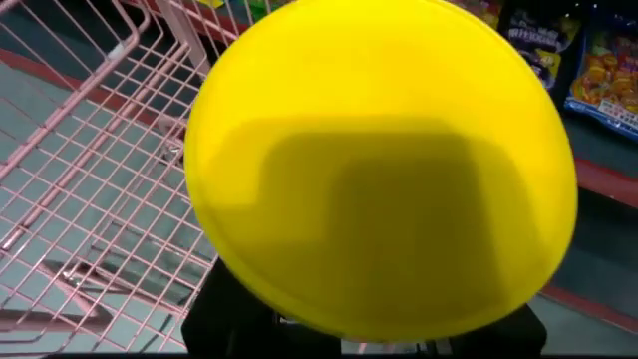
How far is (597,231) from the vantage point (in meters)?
0.870

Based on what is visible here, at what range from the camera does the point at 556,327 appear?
847 millimetres

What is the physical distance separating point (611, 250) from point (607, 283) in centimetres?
9.1

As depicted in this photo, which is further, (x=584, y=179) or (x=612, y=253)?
(x=612, y=253)

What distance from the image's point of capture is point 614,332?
845 millimetres

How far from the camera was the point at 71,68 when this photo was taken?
0.923 m

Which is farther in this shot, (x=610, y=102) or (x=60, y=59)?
(x=60, y=59)

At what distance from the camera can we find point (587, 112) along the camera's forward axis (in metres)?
0.471

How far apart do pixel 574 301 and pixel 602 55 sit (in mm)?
632

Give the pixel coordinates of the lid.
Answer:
(379,171)

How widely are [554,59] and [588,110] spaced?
108 millimetres

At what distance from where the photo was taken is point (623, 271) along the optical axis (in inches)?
33.34

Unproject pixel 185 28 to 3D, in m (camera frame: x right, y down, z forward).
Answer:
(-0.161, -0.194, 0.400)

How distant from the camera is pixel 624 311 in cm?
81.6

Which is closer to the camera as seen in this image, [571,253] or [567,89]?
[567,89]

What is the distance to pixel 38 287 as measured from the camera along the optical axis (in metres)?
0.895

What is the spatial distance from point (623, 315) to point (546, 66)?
2.393 ft

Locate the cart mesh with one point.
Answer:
[89, 199]

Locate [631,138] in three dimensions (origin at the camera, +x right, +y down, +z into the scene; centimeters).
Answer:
(46.4, -6.9, 46.9)
